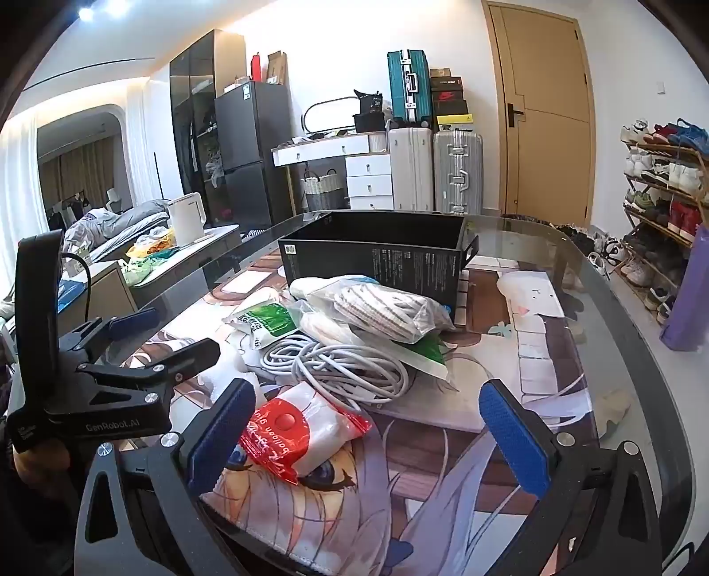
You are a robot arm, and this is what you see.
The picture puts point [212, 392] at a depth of 7 in.
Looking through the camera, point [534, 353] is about 8 in away.
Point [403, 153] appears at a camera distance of 66 in.
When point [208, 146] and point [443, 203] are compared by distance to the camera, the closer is point [443, 203].
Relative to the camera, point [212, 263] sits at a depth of 18 in.
